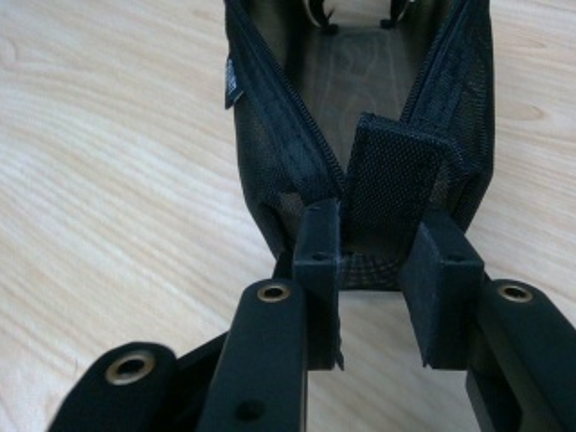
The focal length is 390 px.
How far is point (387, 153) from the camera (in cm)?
7.7
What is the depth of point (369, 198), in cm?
8.3
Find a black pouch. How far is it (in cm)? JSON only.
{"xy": [366, 98], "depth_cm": 21.7}
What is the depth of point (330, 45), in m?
0.250
